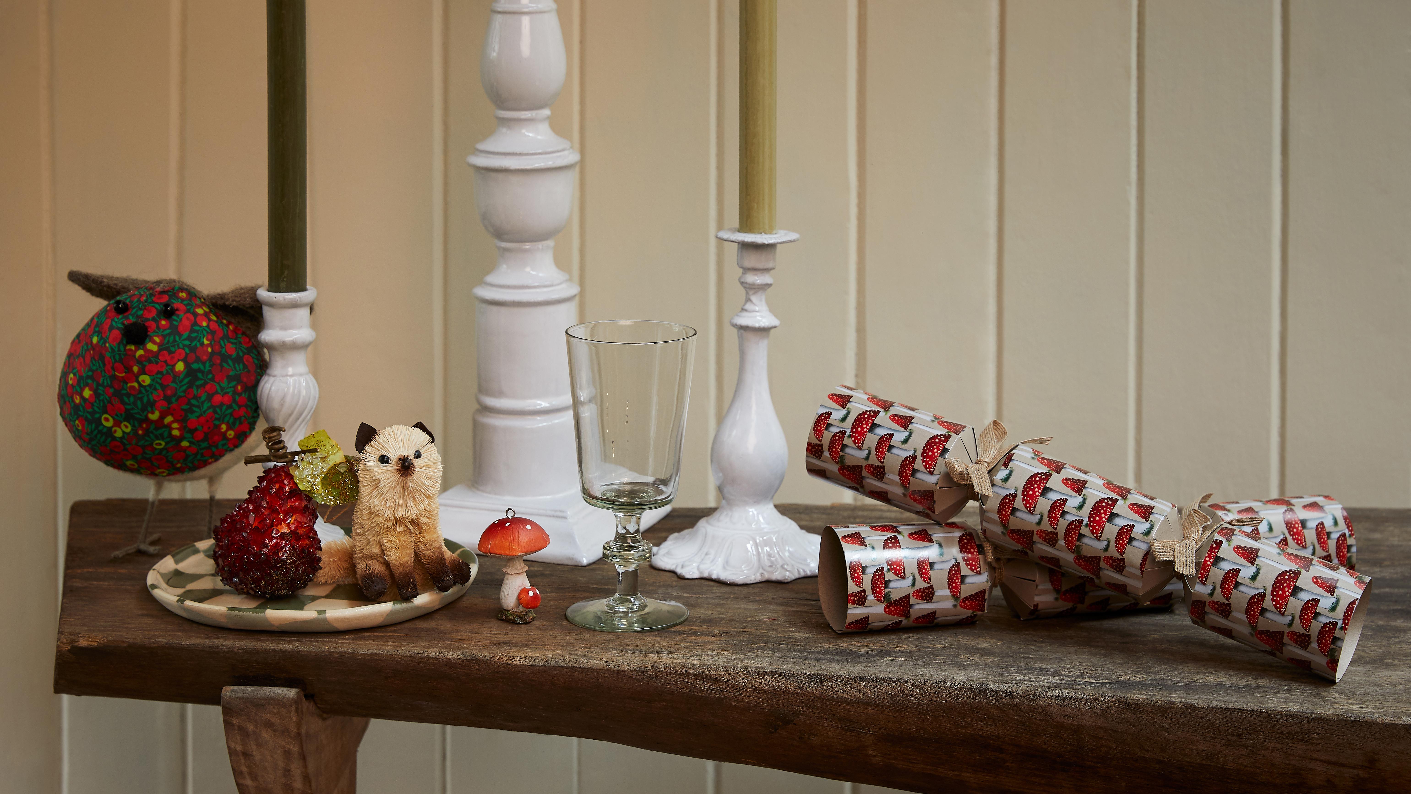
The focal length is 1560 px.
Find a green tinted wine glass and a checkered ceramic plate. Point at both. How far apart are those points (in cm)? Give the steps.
Green tinted wine glass: at (628, 450), depth ≈ 84.1 cm
Checkered ceramic plate: at (282, 613), depth ≈ 81.7 cm
Offset across the image ≈ 19.9 cm
Depth offset = 84.1 - 81.7 = 2.4 cm
Straight-line distance = √(offset across the image² + depth offset²) = √(19.9² + 2.4²) = 20.0 cm
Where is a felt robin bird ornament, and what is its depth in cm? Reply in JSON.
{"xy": [162, 383], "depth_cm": 89.1}
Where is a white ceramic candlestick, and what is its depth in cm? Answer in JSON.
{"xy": [748, 455], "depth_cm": 93.9}
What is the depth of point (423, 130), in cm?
117.3
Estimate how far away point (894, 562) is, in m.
0.829
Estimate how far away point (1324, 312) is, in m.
1.116
